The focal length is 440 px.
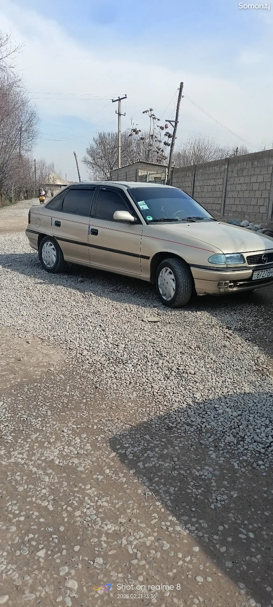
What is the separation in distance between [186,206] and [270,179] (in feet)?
18.2

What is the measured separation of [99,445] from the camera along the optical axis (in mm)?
2928

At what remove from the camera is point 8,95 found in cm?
3006

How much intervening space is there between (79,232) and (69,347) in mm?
3215

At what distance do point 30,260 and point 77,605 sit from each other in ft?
27.6

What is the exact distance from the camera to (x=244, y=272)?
18.6 ft

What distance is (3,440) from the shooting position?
2.97 metres

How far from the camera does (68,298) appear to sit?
6.53 m

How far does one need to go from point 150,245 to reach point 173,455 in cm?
383

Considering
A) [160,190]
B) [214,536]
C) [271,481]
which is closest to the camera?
[214,536]

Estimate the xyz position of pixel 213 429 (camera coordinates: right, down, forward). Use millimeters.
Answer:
(548, 894, 3107)

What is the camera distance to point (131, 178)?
33719 millimetres

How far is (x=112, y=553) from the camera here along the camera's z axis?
6.75 ft

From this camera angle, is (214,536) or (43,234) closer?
(214,536)

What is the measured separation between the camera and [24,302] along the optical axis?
20.9 ft

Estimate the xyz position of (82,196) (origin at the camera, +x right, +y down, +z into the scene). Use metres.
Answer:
(-0.94, -1.85, 7.60)

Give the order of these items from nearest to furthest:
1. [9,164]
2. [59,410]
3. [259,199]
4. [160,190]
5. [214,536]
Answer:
1. [214,536]
2. [59,410]
3. [160,190]
4. [259,199]
5. [9,164]

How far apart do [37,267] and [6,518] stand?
22.7 feet

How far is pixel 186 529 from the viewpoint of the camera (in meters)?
2.21

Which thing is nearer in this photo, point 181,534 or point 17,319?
point 181,534

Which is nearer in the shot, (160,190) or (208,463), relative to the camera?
(208,463)

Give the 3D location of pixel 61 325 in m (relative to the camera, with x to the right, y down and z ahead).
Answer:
(-0.91, 0.27, 5.33)

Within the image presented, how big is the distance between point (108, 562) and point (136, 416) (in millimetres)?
1345
